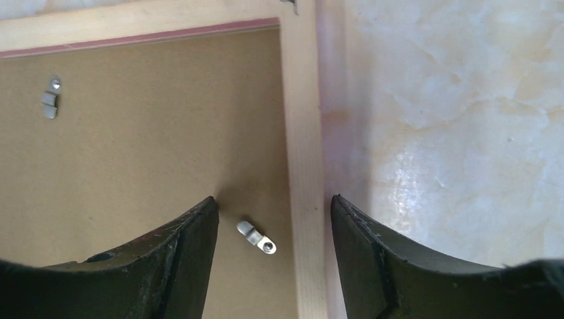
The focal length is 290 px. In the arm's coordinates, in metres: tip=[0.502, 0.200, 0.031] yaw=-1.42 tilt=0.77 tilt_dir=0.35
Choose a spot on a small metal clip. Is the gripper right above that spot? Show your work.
Small metal clip: at (256, 236)
Where the gripper would land: (277, 197)
Error right in the picture ~ -0.012 m
Error up in the picture ~ -0.024 m
Picture right, in the arm's axes = (cos(yaw), sin(yaw)) = (cos(-1.42), sin(-1.42)) = (0.150, -0.989)
Picture up, in the arm's axes = (-sin(yaw), cos(yaw)) = (0.989, 0.150)
Move = error right * picture right + error up * picture up = -0.012 * (0.150, -0.989) + (-0.024) * (0.989, 0.150) = (-0.026, 0.008) m
New position = tip + move = (0.502, 0.200) + (-0.026, 0.008) = (0.476, 0.208) m
Length of the move = sqrt((-0.026)**2 + 0.008**2) = 0.027 m
Lined up (within 0.02 m)? 0.027 >= 0.02, so no
